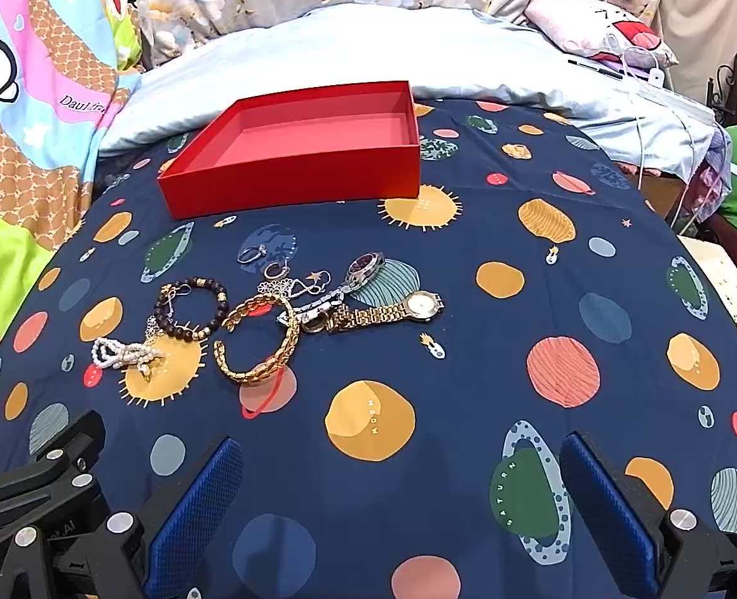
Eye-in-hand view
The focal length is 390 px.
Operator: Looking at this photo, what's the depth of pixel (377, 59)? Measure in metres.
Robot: approximately 0.637 m
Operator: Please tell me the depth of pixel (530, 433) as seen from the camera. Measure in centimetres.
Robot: approximately 18.1 cm
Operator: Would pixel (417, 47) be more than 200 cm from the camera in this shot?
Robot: no
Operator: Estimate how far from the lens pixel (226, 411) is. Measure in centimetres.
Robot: approximately 20.7 cm
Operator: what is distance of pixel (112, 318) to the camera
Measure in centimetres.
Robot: approximately 27.0 cm
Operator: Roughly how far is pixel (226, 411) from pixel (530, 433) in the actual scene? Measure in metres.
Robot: approximately 0.166 m
